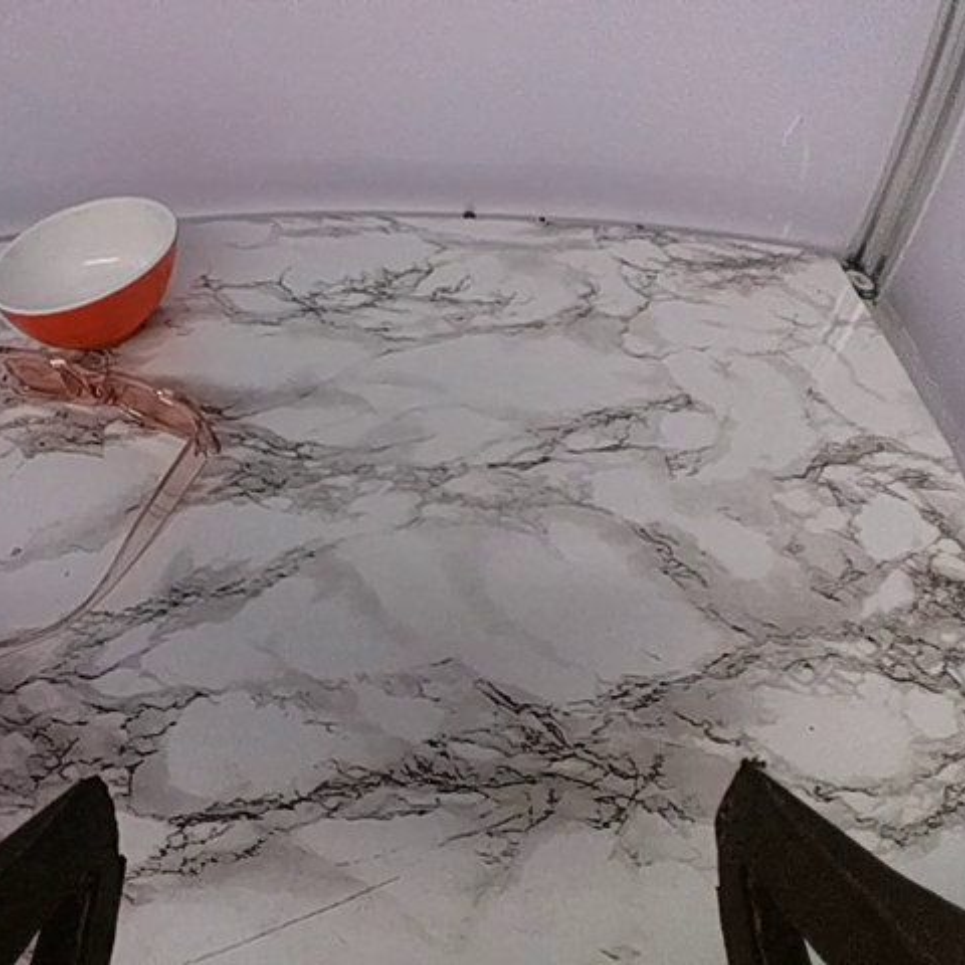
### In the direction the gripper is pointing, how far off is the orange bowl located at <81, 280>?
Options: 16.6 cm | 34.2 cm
34.2 cm

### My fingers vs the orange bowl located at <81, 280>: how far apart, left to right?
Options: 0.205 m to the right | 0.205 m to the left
0.205 m to the left

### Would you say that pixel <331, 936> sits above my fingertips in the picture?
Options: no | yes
no

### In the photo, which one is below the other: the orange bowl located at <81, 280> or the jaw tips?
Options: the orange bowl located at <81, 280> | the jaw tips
the jaw tips

